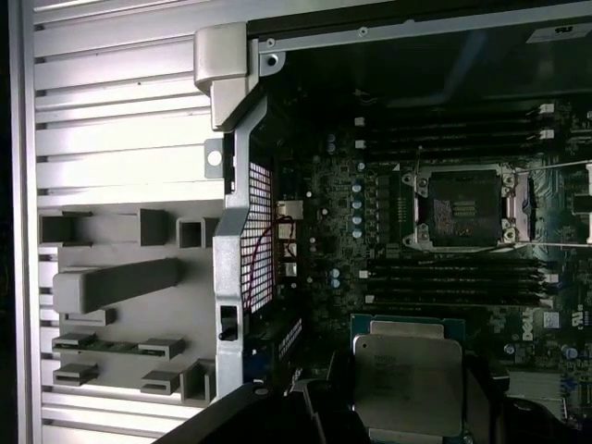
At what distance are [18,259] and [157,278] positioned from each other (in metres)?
0.22

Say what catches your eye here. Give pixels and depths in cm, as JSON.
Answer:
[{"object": "cpu", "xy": [407, 372], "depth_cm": 15.5}]

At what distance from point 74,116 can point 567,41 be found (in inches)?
18.64

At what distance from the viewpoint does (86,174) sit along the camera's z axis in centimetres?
42.6

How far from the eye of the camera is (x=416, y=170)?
1.054 feet

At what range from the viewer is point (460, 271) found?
1.038ft

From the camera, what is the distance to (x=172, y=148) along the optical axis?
1.310 ft

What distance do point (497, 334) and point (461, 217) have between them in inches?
4.12

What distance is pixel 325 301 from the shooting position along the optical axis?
344mm

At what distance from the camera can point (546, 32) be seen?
7.94 inches

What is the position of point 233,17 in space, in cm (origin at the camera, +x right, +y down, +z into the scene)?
(-6.4, -22.3, 38.2)

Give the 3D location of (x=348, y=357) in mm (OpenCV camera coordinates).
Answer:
(23, 56, 159)

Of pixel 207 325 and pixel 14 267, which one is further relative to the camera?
pixel 14 267

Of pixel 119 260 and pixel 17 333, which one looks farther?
pixel 17 333

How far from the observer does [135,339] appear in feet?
1.33

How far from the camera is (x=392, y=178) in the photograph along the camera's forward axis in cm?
32.8

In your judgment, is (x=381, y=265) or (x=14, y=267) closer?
(x=381, y=265)

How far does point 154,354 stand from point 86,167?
9.07 inches
